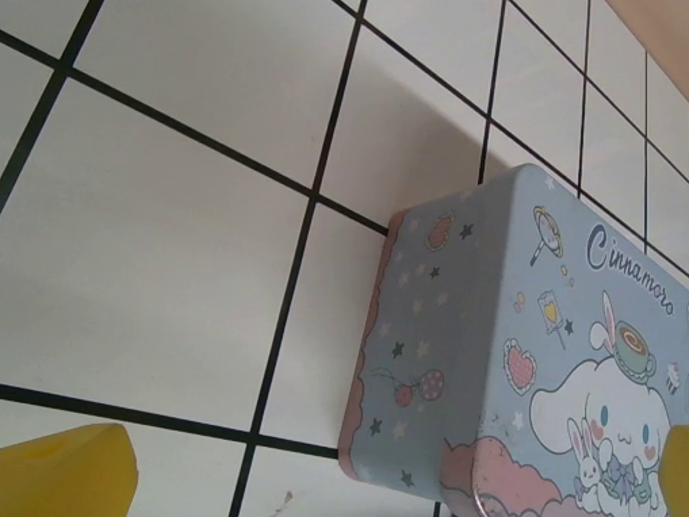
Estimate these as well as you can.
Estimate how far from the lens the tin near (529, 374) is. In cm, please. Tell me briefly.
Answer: Somewhere near 18.4 centimetres.
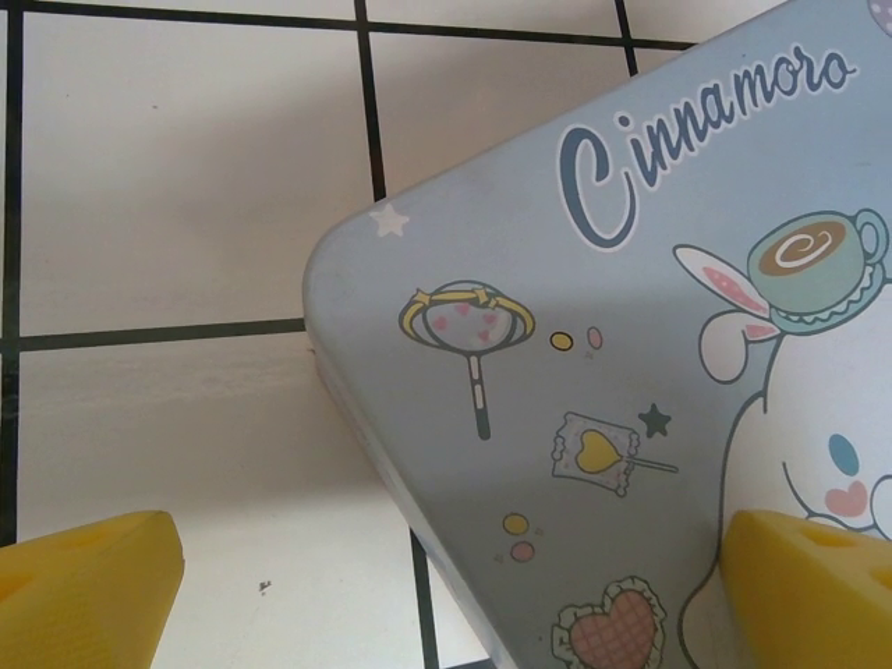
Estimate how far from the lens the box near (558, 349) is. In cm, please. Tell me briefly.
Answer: Somewhere near 9.3 centimetres.
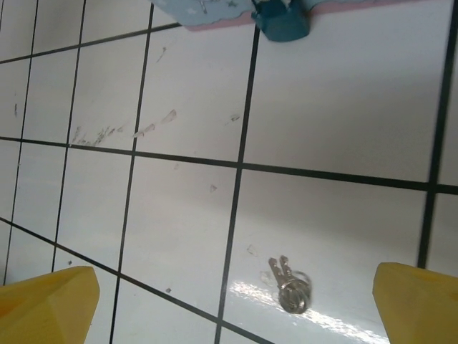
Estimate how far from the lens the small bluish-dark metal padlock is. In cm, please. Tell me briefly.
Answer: Somewhere near 14.7 centimetres.
